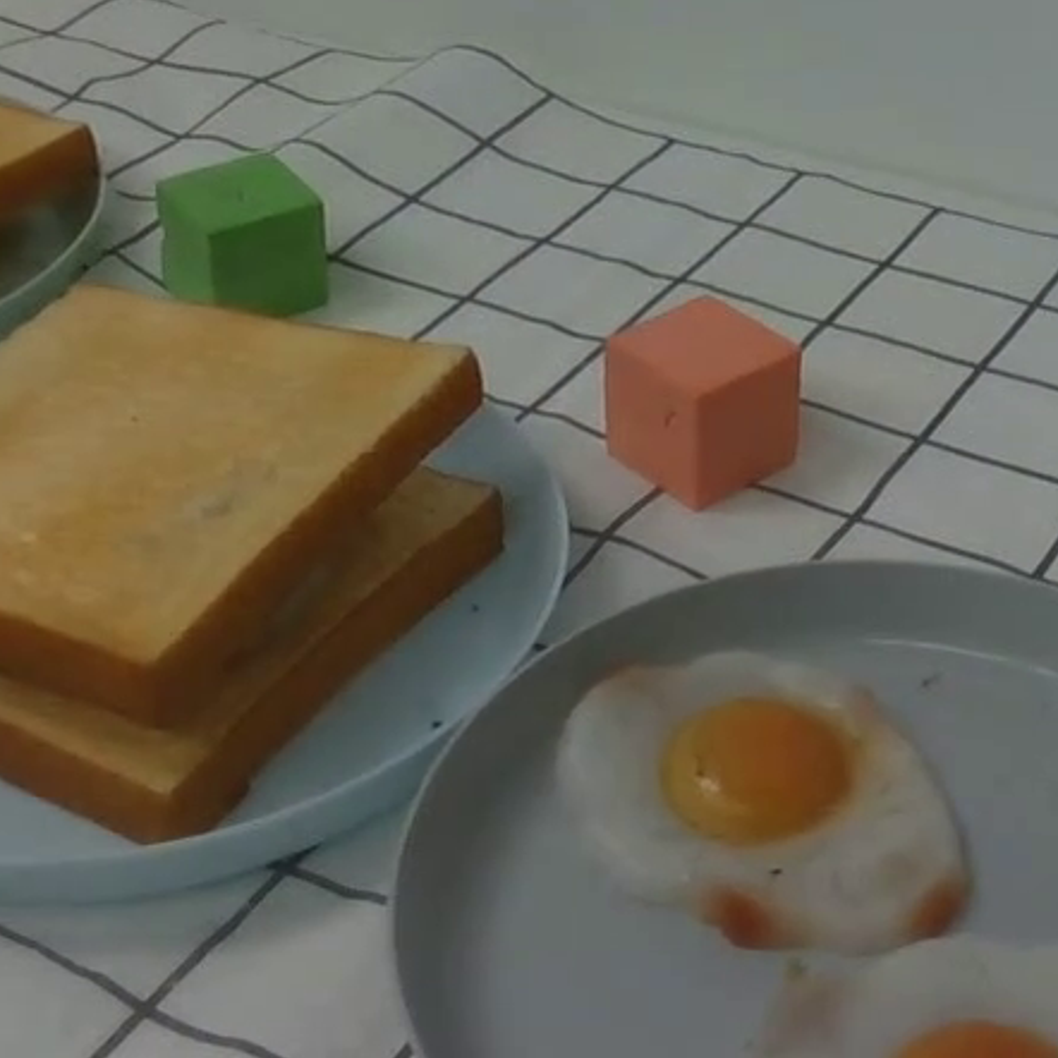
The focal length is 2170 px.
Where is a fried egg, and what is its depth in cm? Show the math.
Position in the image: (740, 774)
Opposite edges: (563, 801), (946, 801)
Span in the image = 946 − 563 = 383 px
Physical span ≈ 7.7 cm
Distance = focal length × physical span / span in the image = 2170 × 7.7 / 383 = 43.6 cm
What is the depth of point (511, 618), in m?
0.493
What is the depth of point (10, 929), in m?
0.413
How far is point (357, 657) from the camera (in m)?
0.475
